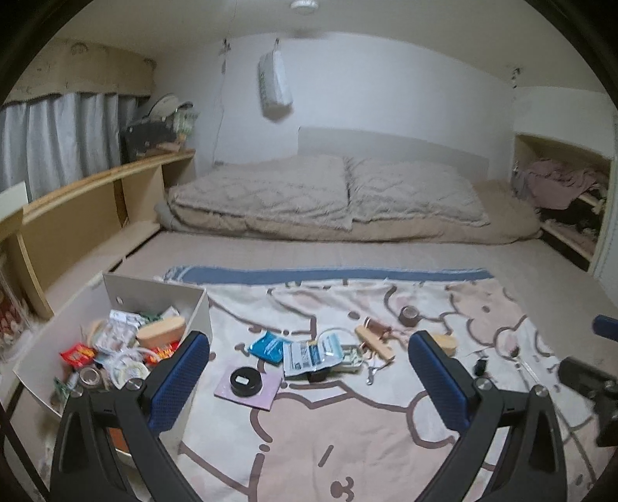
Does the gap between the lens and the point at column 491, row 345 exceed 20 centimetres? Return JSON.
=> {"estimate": true}
